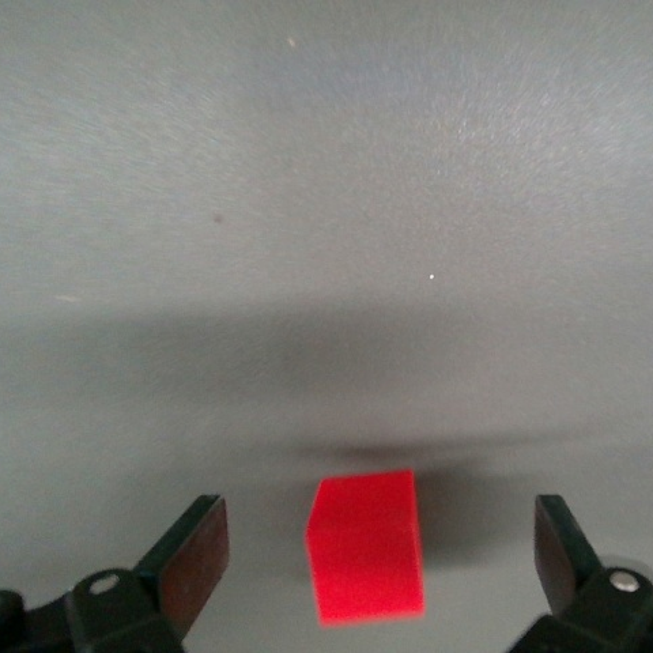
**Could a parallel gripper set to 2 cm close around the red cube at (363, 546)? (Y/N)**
N.

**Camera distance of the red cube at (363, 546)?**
0.16 m, roughly.

